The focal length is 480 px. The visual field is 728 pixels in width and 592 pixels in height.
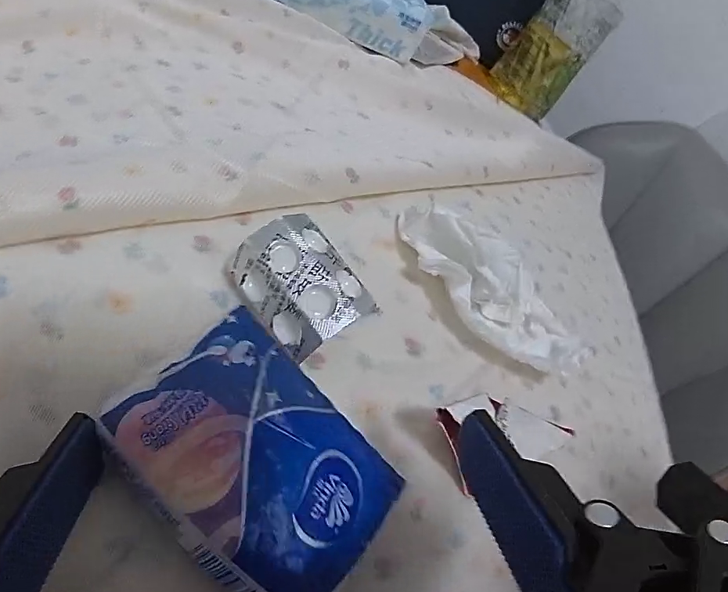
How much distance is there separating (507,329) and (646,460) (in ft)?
0.48

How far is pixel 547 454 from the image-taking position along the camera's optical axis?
0.20 m

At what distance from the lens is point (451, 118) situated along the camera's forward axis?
0.33 metres

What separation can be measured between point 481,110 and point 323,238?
0.886 feet

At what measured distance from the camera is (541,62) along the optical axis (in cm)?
48.2

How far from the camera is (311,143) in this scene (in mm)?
220

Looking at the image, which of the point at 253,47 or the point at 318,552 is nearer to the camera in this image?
the point at 318,552

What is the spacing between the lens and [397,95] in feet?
1.01

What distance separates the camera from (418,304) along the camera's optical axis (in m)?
0.21

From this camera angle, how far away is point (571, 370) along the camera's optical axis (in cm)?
24.8

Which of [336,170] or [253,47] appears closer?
[336,170]

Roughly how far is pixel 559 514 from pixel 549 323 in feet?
0.54

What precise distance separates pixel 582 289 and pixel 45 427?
0.32m

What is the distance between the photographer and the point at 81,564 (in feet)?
0.29

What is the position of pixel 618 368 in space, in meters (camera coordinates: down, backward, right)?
(0.047, -0.285, 0.171)

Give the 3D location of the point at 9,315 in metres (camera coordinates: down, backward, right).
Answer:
(0.006, -0.109, -0.099)

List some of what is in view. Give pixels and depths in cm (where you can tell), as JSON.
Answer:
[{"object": "gray chair", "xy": [701, 271]}, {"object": "blue tissue pack", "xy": [255, 467], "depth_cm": 10.5}, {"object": "pill strip", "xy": [302, 279], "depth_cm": 14.7}]

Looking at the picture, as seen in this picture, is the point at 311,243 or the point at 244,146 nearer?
the point at 311,243
